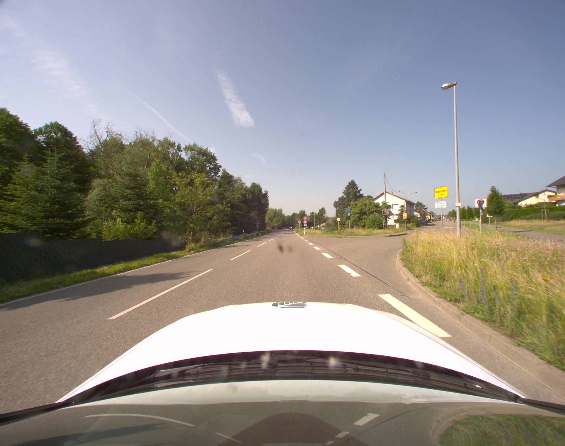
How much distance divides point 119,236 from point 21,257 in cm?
426

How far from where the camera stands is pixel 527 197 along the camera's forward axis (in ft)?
252

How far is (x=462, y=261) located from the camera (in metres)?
4.91

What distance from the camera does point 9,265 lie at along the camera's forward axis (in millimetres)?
7330

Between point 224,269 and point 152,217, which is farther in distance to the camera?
point 152,217

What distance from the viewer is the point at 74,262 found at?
372 inches

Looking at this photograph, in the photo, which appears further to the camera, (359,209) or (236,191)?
(236,191)

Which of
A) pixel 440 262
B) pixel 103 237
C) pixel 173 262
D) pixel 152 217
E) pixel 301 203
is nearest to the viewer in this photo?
pixel 440 262

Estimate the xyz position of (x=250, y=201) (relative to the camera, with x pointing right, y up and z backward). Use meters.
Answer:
(-11.08, 6.24, -64.60)

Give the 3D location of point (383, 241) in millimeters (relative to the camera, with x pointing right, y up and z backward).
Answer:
(6949, -1399, -15103)

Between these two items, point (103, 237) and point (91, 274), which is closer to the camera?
point (91, 274)

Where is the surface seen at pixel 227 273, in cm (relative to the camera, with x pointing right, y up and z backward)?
(-183, -160, -658)

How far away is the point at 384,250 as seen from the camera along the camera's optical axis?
32.4 feet

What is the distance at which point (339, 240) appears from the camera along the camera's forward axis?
55.2ft

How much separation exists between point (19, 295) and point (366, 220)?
34.8 meters

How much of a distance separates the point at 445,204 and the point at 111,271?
52.9ft

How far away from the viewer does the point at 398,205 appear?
56096mm

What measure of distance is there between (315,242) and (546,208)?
46.9m

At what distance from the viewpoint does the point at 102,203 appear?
28.7 metres

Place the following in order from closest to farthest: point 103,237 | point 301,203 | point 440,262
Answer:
1. point 440,262
2. point 103,237
3. point 301,203

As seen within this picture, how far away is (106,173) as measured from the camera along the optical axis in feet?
109

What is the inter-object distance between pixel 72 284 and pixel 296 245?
36.3 ft

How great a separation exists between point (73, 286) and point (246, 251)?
757cm
